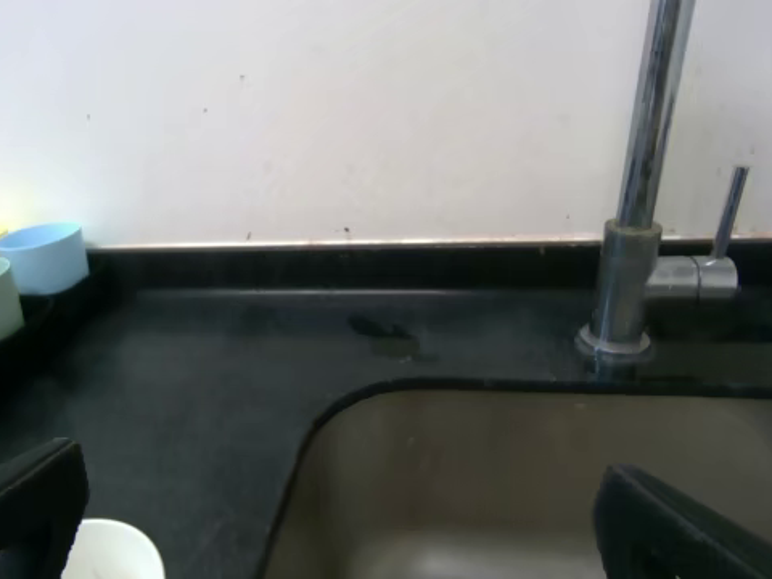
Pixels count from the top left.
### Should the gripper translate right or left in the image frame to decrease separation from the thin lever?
right

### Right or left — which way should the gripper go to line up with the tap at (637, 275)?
right

